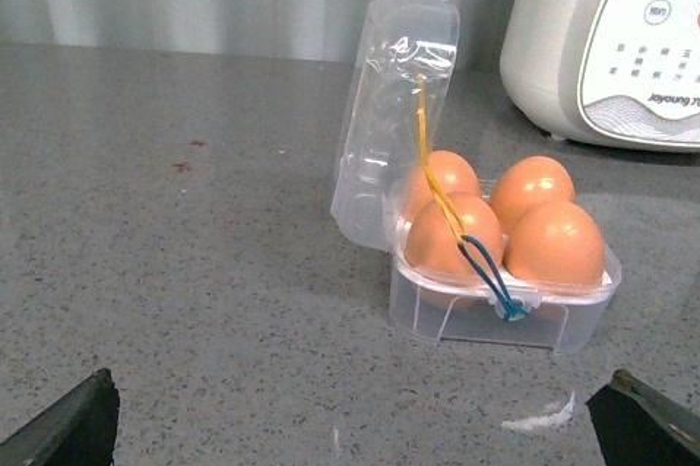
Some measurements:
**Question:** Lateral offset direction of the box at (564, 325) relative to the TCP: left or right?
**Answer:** Right, judging by the image.

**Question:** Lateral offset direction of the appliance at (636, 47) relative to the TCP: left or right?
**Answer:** Right, judging by the image.

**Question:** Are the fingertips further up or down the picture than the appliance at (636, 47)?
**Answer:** In the picture, the fingertips appear further down.

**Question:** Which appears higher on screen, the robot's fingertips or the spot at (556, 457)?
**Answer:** The robot's fingertips are higher in the 2D image.

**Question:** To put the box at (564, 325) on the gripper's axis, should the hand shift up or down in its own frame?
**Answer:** Move down.

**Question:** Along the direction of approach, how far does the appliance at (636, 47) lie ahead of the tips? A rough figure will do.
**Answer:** 36 cm along the approach axis.

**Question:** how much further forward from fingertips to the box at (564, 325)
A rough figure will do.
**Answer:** About 13 cm.

